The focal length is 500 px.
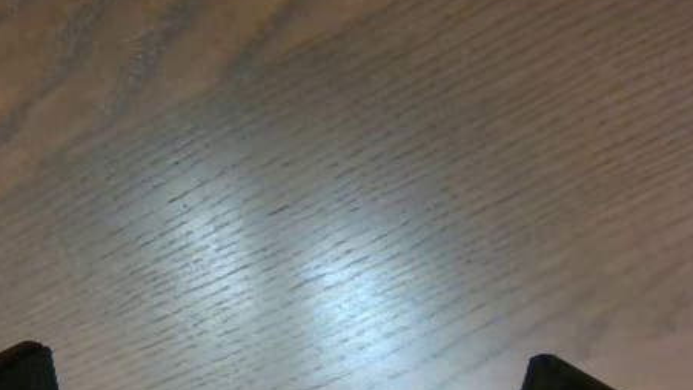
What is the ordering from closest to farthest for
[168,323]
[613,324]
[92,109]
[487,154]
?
[92,109]
[487,154]
[168,323]
[613,324]

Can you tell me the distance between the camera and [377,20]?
161mm

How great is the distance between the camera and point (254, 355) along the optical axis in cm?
21.8

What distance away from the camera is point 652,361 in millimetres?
237

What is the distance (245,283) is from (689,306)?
185mm

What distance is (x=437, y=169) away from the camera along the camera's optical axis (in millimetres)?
186

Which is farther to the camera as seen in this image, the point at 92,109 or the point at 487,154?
the point at 487,154

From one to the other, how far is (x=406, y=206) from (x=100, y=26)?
123 millimetres

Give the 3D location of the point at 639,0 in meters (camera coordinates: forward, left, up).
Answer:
(0.167, -0.090, 0.060)

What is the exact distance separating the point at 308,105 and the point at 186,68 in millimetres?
42

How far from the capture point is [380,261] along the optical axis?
7.91 inches

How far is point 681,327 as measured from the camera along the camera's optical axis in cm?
23.0

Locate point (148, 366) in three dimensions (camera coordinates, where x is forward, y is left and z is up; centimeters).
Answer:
(21.5, 9.0, -7.8)

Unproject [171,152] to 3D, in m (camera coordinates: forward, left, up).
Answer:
(0.173, 0.063, 0.015)

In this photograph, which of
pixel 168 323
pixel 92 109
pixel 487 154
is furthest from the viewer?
pixel 168 323

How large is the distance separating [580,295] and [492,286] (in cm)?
3.7

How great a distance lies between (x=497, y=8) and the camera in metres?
0.163

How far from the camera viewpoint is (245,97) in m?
0.167

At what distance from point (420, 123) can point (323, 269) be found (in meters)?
0.068

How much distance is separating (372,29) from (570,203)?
0.328 feet

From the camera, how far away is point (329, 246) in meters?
0.196

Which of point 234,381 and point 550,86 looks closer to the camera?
point 550,86
